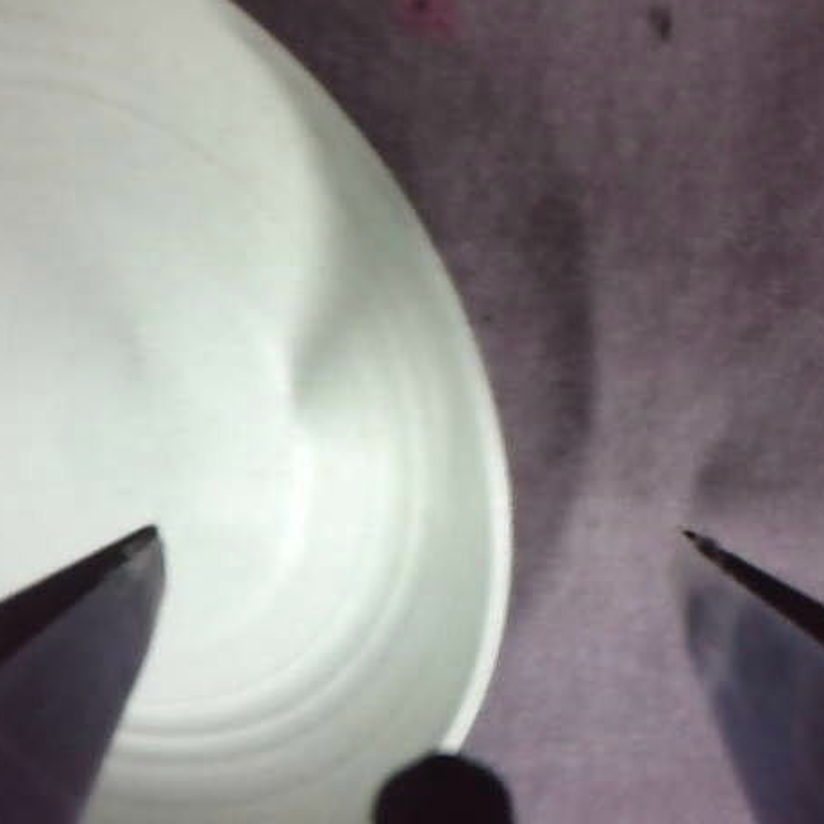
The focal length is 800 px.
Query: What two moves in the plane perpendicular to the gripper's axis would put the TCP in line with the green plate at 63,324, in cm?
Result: Left: 7.7 cm, then up: 2.4 cm.
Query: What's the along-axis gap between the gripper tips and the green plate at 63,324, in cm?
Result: 4.8 cm.
